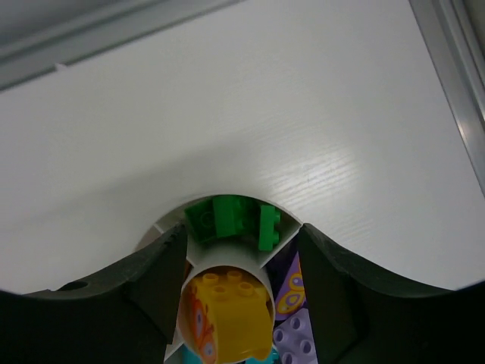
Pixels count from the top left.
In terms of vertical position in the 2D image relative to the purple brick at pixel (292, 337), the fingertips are further up.
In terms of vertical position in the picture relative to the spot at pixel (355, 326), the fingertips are further up.
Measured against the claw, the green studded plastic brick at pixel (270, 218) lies right.
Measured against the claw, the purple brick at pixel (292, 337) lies right.
